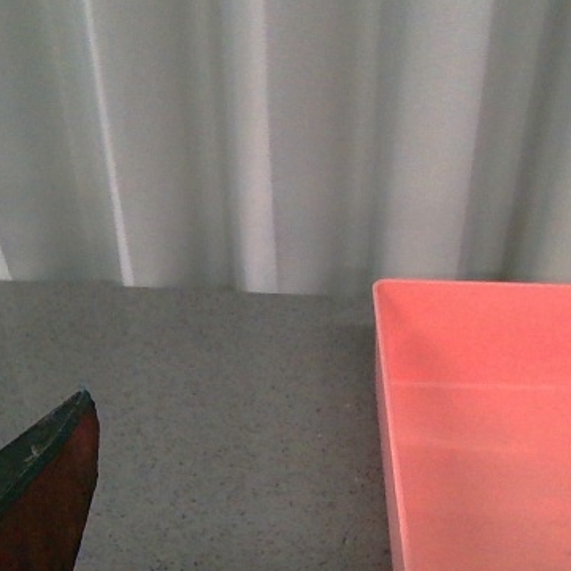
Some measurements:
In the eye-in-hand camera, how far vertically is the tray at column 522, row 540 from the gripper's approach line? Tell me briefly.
Move 29.5 cm down.
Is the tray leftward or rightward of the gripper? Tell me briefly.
I'm going with right.
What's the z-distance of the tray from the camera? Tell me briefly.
I'd estimate 41.7 cm.
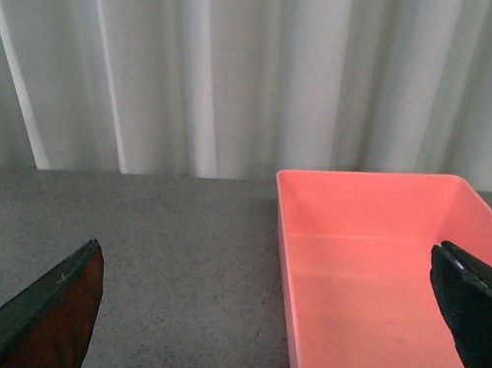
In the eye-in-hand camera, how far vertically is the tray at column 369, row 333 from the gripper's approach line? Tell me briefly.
Move 29.4 cm down.
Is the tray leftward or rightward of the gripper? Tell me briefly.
I'm going with right.
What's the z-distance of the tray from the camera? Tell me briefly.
I'd estimate 41.3 cm.
